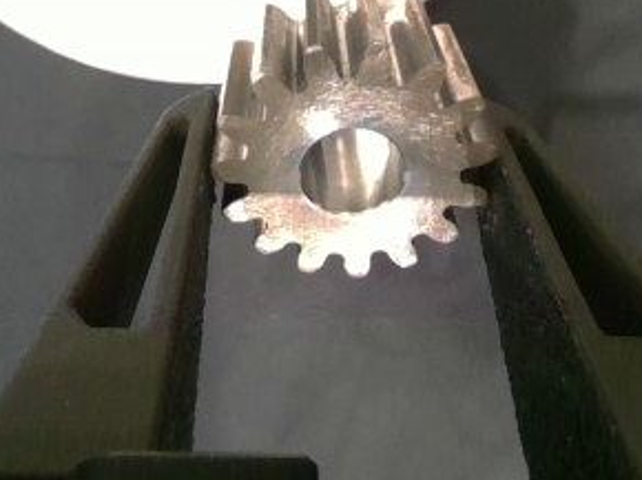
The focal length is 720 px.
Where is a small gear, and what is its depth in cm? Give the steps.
Pixel: (342, 182)
Edge pixels: (220, 114), (489, 139)
Apparent size = √((489 − 220)² + (139 − 114)²) = 270 px
Physical size ≈ 3.8 cm
Depth = focal length × physical size / apparent size = 720 × 3.8 / 270 = 10.1 cm
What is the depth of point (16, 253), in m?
0.199
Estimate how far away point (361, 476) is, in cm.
25.5
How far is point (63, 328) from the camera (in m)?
0.075
